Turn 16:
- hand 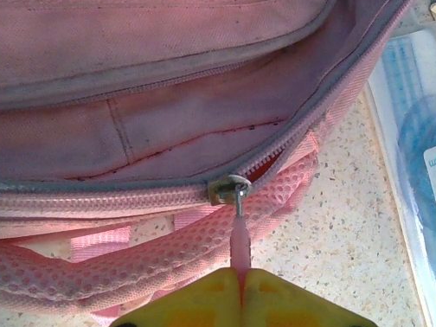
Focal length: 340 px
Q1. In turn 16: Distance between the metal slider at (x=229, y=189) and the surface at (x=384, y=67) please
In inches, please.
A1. ~7.5 inches

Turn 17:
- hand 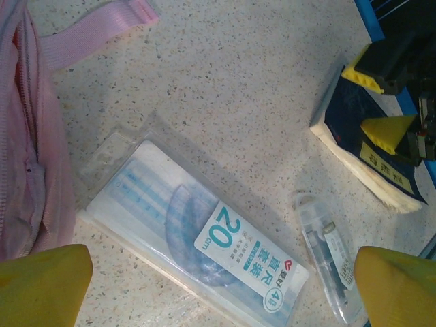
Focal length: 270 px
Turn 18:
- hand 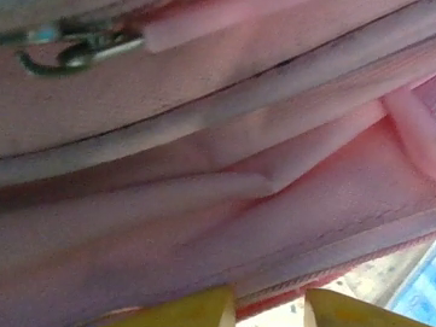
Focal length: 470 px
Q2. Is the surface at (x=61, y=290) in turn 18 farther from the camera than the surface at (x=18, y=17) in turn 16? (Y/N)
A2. N

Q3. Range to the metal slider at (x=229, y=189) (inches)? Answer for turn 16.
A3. ~3.9 inches

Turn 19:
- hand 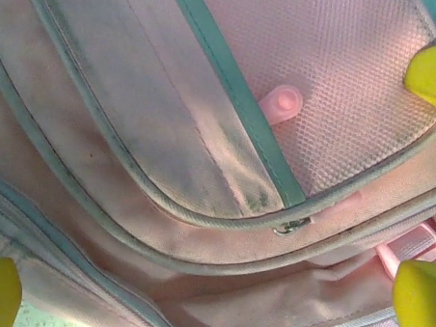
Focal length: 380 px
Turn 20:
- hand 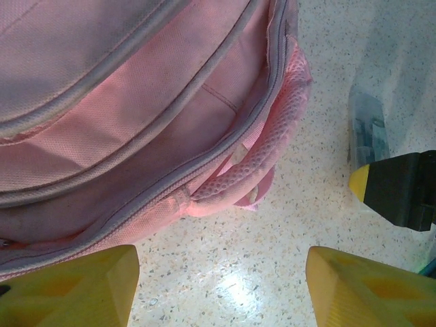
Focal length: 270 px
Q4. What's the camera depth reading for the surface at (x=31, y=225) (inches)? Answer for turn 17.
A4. ~5.1 inches

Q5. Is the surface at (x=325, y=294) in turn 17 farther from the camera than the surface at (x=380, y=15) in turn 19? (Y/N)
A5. Y

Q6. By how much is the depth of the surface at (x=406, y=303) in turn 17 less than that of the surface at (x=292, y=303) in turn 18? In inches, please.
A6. 3.2 inches

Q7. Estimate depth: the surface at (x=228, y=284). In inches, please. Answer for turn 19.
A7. ~6.8 inches

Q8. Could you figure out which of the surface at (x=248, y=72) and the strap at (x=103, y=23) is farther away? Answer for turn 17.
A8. the surface at (x=248, y=72)

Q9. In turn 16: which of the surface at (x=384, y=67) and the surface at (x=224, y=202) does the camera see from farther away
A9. the surface at (x=384, y=67)

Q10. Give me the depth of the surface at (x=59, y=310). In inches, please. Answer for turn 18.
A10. ~3.5 inches

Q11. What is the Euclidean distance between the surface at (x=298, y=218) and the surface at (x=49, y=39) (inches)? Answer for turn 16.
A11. ~6.2 inches

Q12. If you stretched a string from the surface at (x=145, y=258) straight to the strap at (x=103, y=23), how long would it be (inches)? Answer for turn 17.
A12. ~8.0 inches

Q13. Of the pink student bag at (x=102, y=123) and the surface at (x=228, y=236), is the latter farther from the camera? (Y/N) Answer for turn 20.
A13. Y

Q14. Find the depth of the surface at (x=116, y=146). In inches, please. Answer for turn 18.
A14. ~3.1 inches

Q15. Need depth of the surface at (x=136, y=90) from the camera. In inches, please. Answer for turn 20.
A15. ~4.9 inches

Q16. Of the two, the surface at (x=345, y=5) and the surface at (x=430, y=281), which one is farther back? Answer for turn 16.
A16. the surface at (x=430, y=281)

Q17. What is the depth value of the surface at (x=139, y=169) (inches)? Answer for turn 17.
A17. ~8.7 inches

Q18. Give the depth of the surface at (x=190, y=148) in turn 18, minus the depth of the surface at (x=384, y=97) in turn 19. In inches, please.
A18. -3.1 inches

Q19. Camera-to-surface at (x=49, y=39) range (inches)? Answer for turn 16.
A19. ~4.5 inches

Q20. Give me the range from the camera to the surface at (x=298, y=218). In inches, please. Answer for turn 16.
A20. ~8.1 inches

